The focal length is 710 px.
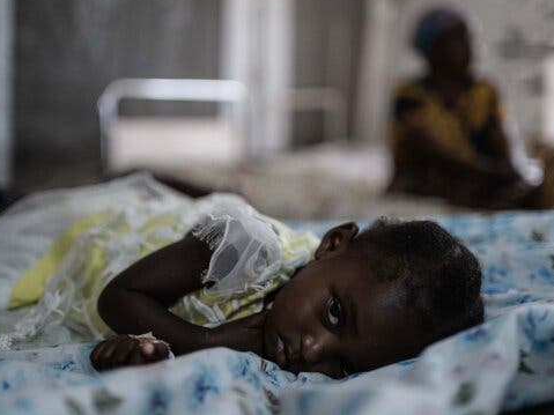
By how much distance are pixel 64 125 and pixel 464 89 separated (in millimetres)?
3055

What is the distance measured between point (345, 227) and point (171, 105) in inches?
192

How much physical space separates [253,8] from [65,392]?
5.91 metres

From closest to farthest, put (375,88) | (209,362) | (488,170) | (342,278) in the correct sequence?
(209,362), (342,278), (488,170), (375,88)

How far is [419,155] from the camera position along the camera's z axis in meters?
3.54

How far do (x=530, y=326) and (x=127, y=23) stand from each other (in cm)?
500

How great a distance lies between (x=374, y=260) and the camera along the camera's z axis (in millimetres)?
1069

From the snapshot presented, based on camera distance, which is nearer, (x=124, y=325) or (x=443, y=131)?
(x=124, y=325)

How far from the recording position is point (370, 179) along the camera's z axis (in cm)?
412

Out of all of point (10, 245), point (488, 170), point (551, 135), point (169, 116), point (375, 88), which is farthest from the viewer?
point (375, 88)

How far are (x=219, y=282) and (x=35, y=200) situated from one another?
716 millimetres

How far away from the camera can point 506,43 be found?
5.13m

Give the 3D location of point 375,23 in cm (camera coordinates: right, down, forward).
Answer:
(100, -187, 716)

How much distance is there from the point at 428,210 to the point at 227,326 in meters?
1.96

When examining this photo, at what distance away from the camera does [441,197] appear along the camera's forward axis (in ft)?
10.9

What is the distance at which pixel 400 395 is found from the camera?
73 cm

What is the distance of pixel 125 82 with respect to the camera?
559 centimetres

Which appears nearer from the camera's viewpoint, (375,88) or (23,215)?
(23,215)

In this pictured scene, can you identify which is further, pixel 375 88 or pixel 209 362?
pixel 375 88

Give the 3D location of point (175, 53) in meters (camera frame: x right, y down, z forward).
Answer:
(-0.85, -1.28, 5.87)

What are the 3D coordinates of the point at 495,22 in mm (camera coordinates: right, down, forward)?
(1607, -1361, 5179)

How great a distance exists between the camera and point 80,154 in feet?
17.7

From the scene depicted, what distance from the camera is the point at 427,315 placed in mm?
1019
